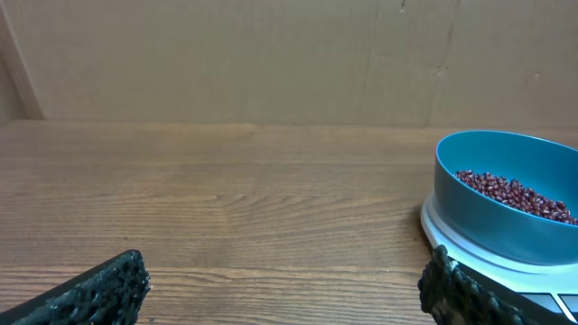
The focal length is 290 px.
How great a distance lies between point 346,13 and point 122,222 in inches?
19.19

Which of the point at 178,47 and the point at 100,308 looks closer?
the point at 100,308

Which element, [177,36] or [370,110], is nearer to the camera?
[177,36]

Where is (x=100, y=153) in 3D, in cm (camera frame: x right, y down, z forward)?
(-32.4, -1.6, 49.7)

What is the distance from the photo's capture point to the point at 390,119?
0.624m

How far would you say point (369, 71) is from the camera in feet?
1.886

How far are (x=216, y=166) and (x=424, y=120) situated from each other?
1.454 feet

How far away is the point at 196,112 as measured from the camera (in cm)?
61.3

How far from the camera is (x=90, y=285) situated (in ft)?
0.228

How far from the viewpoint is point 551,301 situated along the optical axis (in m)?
0.249

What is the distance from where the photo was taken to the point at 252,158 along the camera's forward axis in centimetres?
49.2

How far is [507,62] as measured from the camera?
0.567 meters

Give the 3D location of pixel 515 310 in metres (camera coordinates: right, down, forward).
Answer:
(0.047, 0.031, 0.060)

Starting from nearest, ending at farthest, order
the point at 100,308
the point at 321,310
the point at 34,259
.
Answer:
the point at 100,308 → the point at 321,310 → the point at 34,259

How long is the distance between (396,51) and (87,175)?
0.572 metres

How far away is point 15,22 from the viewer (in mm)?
529

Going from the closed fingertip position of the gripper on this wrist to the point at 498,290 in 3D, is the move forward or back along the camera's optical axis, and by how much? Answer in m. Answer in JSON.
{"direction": "back", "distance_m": 0.028}

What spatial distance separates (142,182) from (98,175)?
76 millimetres

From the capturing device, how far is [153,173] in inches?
17.52

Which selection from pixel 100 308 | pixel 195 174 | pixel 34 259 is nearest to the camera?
pixel 100 308

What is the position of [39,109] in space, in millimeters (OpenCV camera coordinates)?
(-526, -112, 609)

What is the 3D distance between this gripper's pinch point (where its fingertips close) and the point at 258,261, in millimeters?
224

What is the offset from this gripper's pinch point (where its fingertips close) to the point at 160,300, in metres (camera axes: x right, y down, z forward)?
(-0.117, 0.091, 0.170)

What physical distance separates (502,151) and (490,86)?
0.315 meters

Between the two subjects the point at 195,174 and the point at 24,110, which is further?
the point at 24,110

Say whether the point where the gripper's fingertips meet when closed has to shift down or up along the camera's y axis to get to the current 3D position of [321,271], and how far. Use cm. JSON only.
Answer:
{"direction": "down", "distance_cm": 7.5}

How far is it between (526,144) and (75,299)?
1.400 ft
